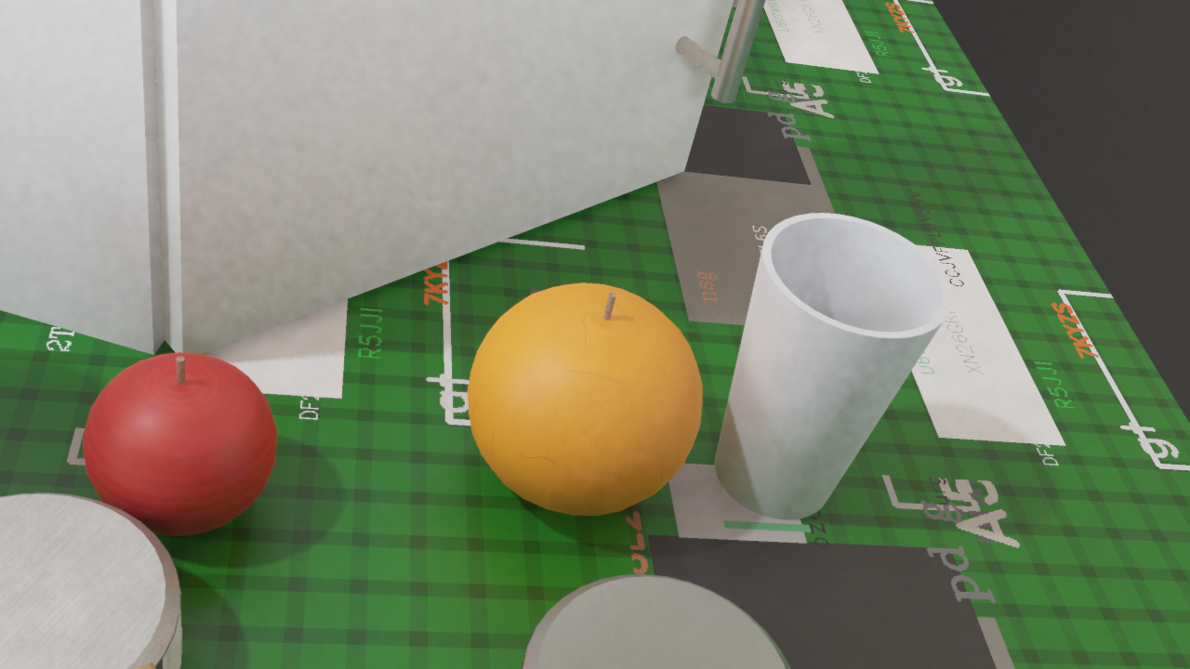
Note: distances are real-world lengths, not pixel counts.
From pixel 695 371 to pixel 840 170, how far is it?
272 millimetres

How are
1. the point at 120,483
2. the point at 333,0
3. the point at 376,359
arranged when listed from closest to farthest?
the point at 120,483
the point at 333,0
the point at 376,359

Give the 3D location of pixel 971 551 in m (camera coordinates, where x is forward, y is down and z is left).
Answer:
(0.493, 0.083, -0.143)

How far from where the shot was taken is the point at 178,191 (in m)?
0.433

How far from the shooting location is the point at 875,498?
0.504 metres

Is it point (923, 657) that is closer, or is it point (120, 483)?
point (120, 483)

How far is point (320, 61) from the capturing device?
1.443ft

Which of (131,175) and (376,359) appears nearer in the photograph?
(131,175)

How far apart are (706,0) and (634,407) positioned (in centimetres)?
23.1

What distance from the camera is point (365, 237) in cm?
51.1

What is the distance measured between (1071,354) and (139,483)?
0.417 meters

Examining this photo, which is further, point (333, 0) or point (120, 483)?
point (333, 0)

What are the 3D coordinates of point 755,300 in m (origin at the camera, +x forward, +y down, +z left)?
(0.442, -0.012, -0.055)

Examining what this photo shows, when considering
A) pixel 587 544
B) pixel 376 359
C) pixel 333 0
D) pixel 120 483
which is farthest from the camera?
pixel 376 359

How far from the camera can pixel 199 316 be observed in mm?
474

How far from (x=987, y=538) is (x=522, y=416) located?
7.82 inches

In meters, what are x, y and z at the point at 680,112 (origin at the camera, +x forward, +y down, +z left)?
(0.613, -0.105, -0.041)

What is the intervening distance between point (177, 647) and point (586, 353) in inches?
6.02

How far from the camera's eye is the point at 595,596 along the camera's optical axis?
0.398m

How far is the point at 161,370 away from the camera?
1.335 feet

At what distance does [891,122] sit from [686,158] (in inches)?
6.15

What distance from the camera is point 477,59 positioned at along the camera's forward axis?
0.493m

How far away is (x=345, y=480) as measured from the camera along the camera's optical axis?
0.459 m
